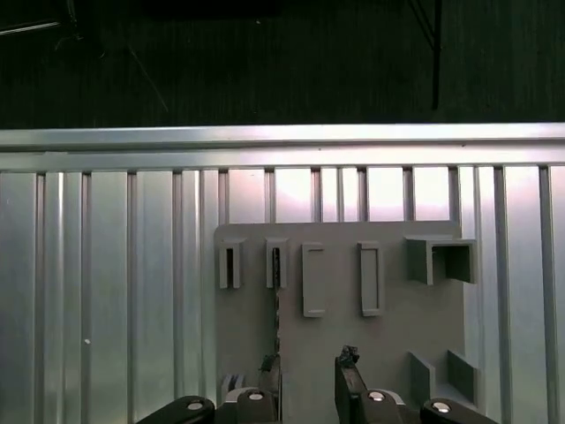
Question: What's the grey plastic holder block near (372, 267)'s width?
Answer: The grey plastic holder block near (372, 267): about 1.8 cm.

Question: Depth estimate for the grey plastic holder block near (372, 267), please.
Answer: Maybe 28.4 cm.

